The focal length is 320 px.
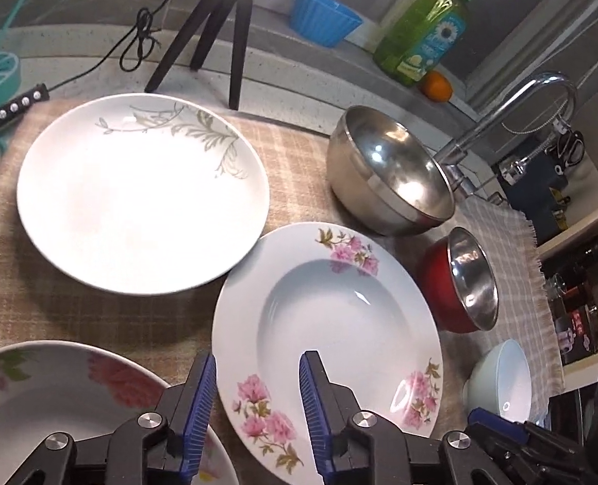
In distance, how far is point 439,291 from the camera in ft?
0.877

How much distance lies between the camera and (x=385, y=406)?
0.687ft

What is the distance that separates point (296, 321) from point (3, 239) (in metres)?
0.209

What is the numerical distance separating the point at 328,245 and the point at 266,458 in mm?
156

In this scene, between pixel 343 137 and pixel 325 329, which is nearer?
pixel 325 329

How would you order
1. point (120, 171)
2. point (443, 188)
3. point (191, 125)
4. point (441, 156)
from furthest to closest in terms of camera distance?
point (441, 156) > point (443, 188) > point (191, 125) > point (120, 171)

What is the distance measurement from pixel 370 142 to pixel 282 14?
30.7cm

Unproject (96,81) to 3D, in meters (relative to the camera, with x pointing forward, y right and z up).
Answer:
(0.281, -0.227, 0.199)

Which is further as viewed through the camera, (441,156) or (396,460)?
(441,156)

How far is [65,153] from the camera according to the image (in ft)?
0.571

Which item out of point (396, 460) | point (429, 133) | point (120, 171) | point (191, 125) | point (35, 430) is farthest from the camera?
point (429, 133)

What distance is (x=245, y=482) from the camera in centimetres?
14.7

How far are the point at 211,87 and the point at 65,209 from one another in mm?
273

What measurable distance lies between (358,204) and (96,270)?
20.7 centimetres

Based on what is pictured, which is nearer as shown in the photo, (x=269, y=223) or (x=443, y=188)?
(x=269, y=223)

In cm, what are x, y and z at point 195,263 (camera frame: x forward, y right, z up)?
(18.1, -6.2, -1.2)

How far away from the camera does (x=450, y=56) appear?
1.998ft

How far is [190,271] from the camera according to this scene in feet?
0.572

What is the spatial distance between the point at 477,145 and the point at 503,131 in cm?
11.4

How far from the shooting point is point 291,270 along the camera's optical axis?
0.703 ft

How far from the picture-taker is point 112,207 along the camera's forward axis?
0.623 feet

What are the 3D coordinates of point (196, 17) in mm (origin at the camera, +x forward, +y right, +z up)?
(251, -93, 234)

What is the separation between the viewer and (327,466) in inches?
2.63
